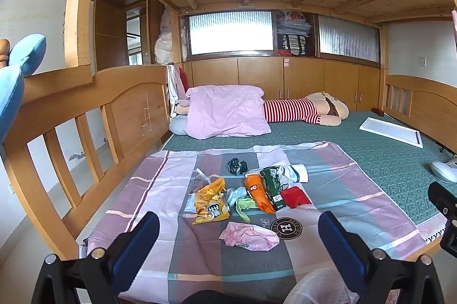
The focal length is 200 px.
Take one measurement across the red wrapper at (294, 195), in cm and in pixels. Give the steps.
True span ≈ 6.2 cm
Opposite edges: (291, 186), (298, 206)
Span in pixels = √((298 − 291)² + (206 − 186)²) = 21 px
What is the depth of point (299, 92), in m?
1.57
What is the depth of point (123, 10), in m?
1.93
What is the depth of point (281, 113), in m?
1.27
